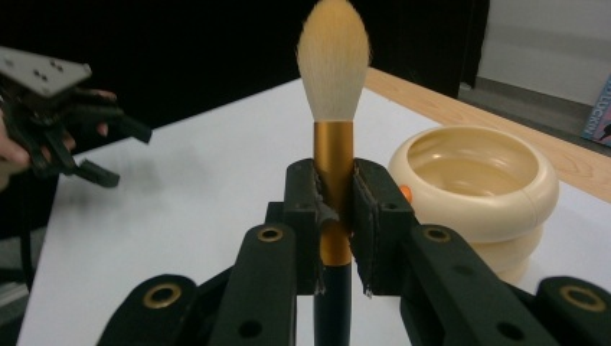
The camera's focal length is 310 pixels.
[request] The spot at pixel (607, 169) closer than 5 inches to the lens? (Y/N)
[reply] N.
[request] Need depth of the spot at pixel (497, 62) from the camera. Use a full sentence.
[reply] The distance from the camera to the spot at pixel (497, 62) is 65.7 inches.
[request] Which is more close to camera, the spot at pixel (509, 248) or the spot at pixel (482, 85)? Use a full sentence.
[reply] Of the spot at pixel (509, 248) and the spot at pixel (482, 85), the shallower in depth is the spot at pixel (509, 248).
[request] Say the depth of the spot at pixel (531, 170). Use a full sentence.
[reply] Relative to the camera, the spot at pixel (531, 170) sits at a depth of 7.9 inches.
